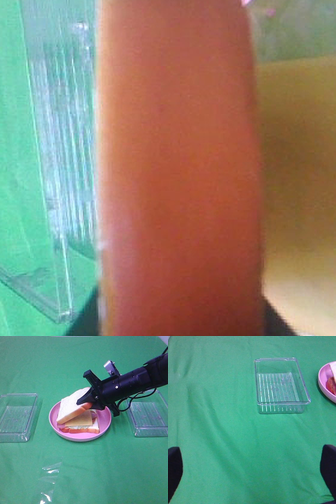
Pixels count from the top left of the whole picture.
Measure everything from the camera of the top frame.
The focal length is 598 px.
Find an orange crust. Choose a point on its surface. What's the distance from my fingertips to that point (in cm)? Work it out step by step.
Where the fingertips would meet: pixel (161, 316), depth: about 12.0 cm
Orange crust: pixel (178, 193), depth: about 7.2 cm
Ahead = object depth - fingertip depth = 7.2 - 12.0 = -4.8 cm
Right of the fingertips: about 0.2 cm
Down from the fingertips: about -2.7 cm
Total distance = sqrt(ahead^2 + right^2 + down^2) = sqrt((-4.8)^2 + 0.2^2 + (-2.7)^2) = 5.5 cm
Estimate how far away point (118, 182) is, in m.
0.072
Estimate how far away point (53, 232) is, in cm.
39.6
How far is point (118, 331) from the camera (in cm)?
7.3
